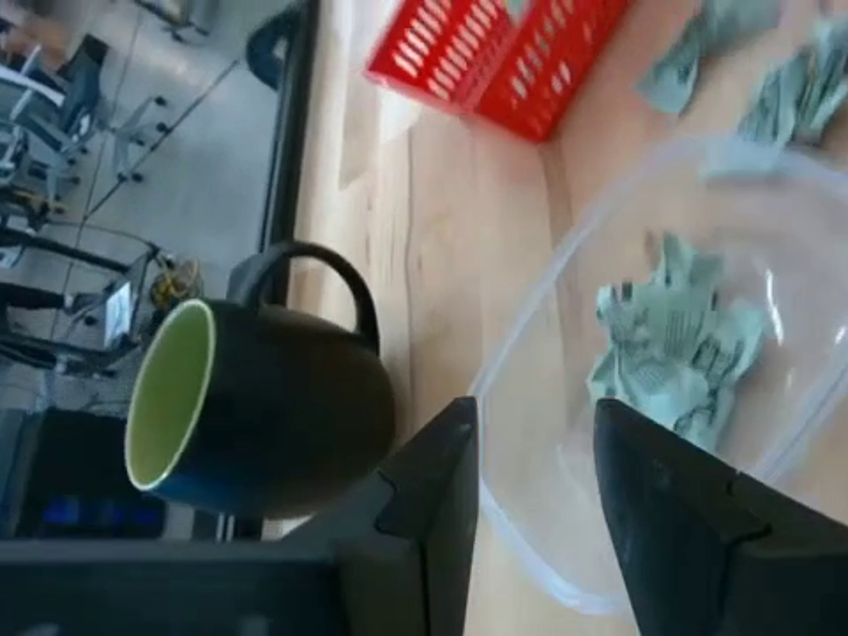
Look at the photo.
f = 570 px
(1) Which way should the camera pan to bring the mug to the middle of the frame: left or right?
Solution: left
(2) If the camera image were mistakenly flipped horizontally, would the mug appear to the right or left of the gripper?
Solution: right
